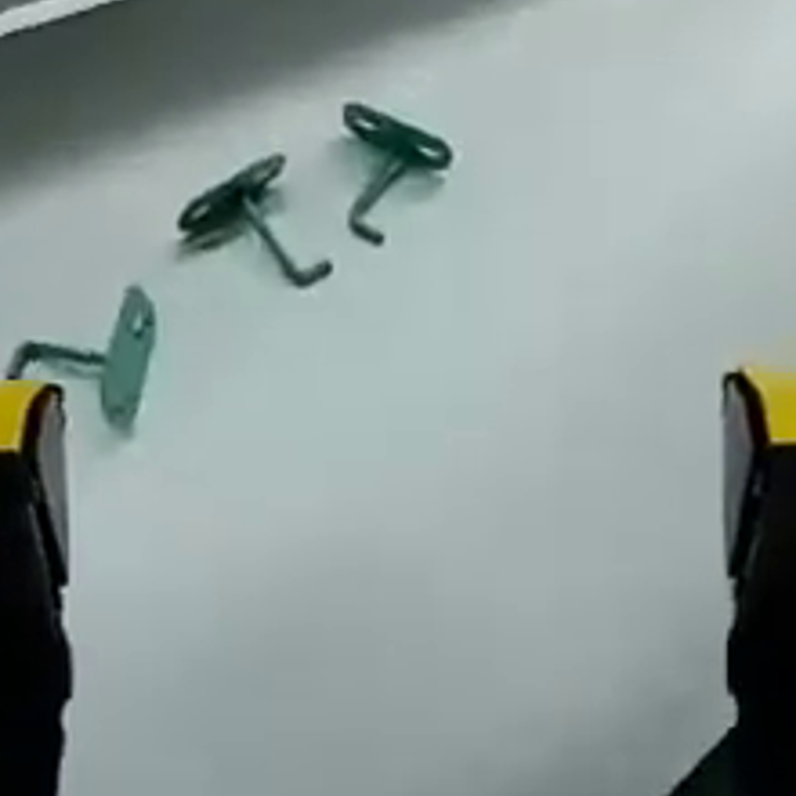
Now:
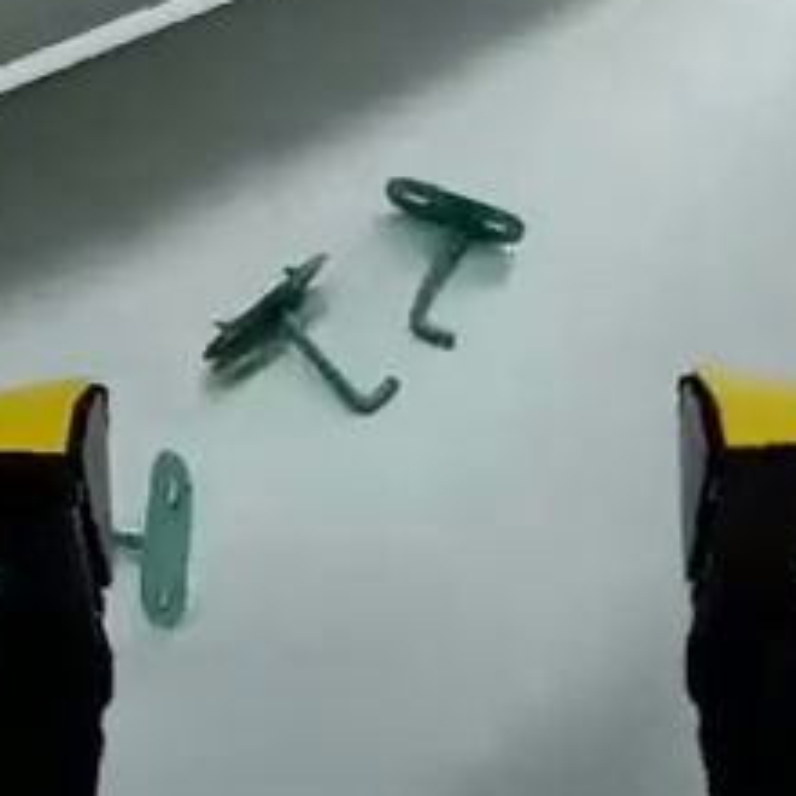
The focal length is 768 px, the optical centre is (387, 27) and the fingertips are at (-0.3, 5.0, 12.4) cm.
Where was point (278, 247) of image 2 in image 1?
[249, 150]
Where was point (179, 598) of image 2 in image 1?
[132, 401]
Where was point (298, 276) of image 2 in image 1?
[259, 172]
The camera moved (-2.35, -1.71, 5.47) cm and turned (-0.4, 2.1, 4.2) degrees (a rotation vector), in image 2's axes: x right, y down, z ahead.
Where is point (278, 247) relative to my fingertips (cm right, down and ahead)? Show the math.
Match in image 1: (249, 150)
Lens distortion: small
Corrected for the turn = (249, 150) rotated by (0.4, -2.1, -4.2) degrees = (229, 156)
Shift in y = 156 - 247 = -91 px
Pixels from centre = 156 - 27 = 129 px
Depth = (focal length · move down - pixels from centre · move ahead) / shift = (768 · (-1.71) - 129 · 5.47) / (-91) = (-1313.28 - 705.63) / (-91) = -2018.91 / (-91) = 22.2 cm
Right of the camera ≈ -3.3 cm
Down from the camera ≈ 6.6 cm
From the fingertips = (right, down, depth) - fingertips = (-3.3, 6.6, 22.2) - (-0.3, 5.0, 12.4) = (-3.0, 1.6, 9.8) cm
Would the fingertips close on that exact spot? no
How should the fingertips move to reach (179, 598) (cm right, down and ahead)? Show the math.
Match in image 1: (132, 401)
Lens distortion: too large to triangulate
Depth by eye ≈ 13.6 cm
Right of the camera ≈ -4.8 cm
Down from the camera ≈ 13.2 cm
From the fingertips = (right, down, depth) - fingertips = (-4.8, 13.2, 13.6) - (-0.3, 5.0, 12.4) = (-4.5, 8.2, 1.2) cm
Would the fingertips close on that exact spot? no
